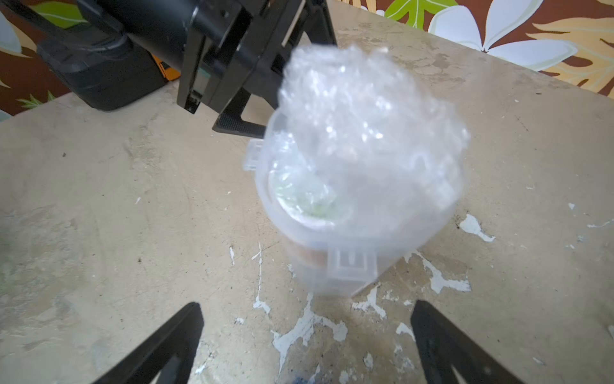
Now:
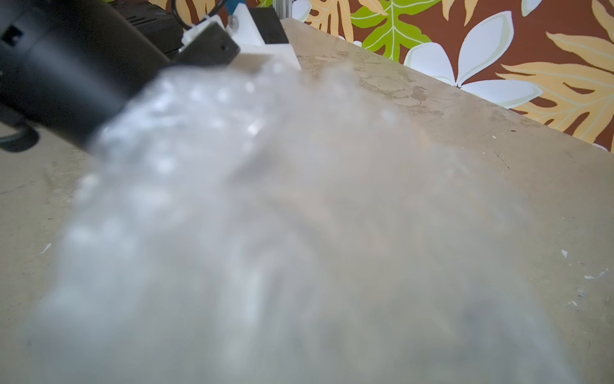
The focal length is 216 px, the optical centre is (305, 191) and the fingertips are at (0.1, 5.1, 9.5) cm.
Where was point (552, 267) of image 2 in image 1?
[556, 217]
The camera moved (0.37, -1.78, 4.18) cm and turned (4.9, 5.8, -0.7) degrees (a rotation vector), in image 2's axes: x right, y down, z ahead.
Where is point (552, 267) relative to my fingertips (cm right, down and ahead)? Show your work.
In image 1: (556, 217)
Lens distortion: small
Corrected for the turn = (556, 217) rotated by (-4.9, -5.8, 0.7) degrees = (512, 235)
Disparity in x = 512 − 552 = -40 px
Pixels from centre = 512 − 305 = 207 px
Depth = (focal length × move right − pixels from centre × move ahead) / disparity = (216 × 0.37 − 207 × 4.18) / (-40) = (79.92 − 865.26) / (-40) = -785.34 / (-40) = 19.6 cm
Right of the camera ≈ 22.5 cm
Down from the camera ≈ 6.5 cm
From the fingertips = (right, down, depth) − fingertips = (22.5, 6.5, 19.6) − (0.1, 5.1, 9.5) = (22.4, 1.4, 10.1) cm
Would the fingertips close on that exact spot? no
